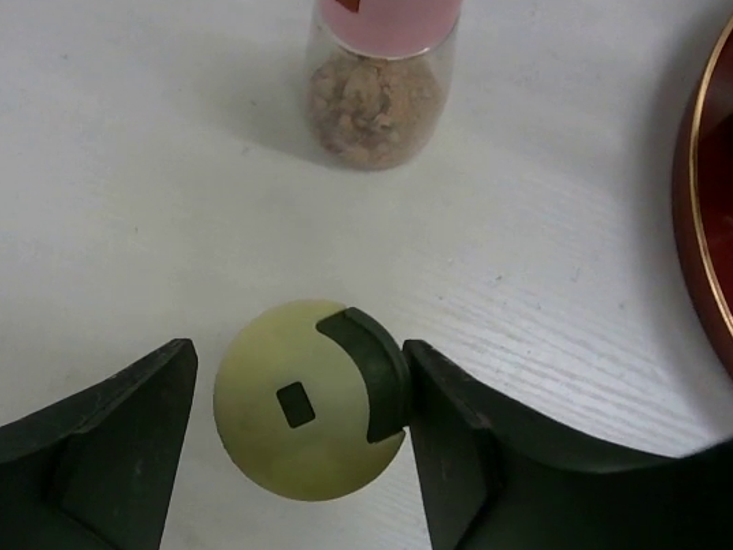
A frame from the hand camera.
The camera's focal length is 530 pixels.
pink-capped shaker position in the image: (385, 67)
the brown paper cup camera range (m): Not visible.
